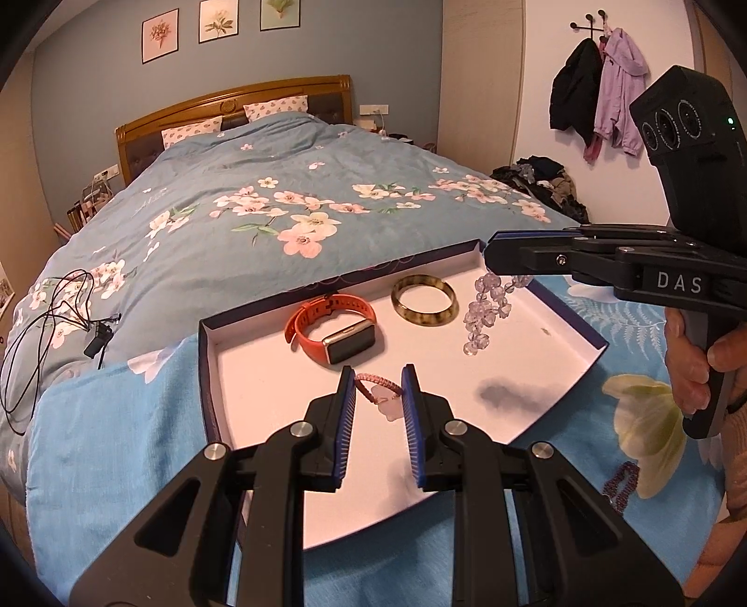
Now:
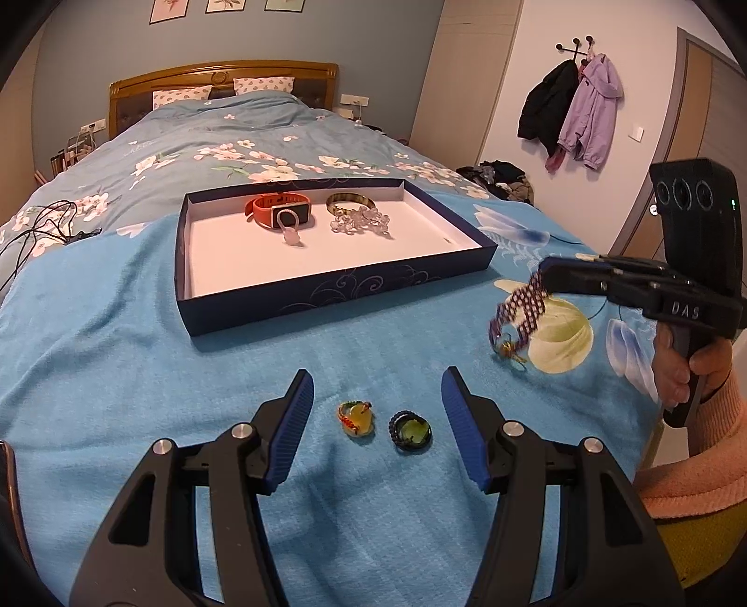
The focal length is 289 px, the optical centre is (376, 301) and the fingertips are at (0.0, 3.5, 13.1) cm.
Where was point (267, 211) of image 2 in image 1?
[318, 345]
